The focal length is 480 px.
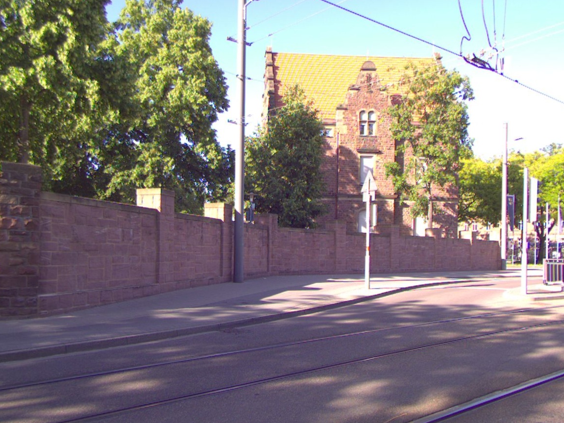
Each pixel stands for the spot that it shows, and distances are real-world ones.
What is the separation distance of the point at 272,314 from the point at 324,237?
1408cm

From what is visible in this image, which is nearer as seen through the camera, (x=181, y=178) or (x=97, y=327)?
(x=97, y=327)

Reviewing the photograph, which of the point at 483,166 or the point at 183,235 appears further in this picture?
the point at 483,166

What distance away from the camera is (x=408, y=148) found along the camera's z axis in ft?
150

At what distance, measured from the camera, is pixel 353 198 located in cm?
4430

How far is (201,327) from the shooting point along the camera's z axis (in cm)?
865

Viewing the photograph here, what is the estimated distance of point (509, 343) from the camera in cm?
788

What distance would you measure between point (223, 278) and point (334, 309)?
6.12 m

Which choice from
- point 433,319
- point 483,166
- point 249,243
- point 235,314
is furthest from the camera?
point 483,166

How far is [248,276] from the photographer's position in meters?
18.1

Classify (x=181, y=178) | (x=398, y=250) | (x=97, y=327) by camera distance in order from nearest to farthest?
(x=97, y=327) → (x=398, y=250) → (x=181, y=178)

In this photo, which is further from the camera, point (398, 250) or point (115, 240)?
point (398, 250)

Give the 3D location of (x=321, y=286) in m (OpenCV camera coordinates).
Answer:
(1.28, 2.39, 16.06)

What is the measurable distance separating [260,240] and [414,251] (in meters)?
13.1

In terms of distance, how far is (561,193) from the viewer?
53.8m

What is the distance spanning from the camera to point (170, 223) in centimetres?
1325

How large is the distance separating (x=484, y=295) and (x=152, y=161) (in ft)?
73.4

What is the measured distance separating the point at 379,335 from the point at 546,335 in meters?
2.87

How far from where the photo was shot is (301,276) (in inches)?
779

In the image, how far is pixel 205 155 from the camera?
3708cm

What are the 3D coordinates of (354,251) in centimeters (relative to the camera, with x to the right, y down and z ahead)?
(379, 207, 2584)

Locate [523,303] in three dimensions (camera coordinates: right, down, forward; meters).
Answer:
(6.74, 2.49, 14.01)

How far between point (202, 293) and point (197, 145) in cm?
2092
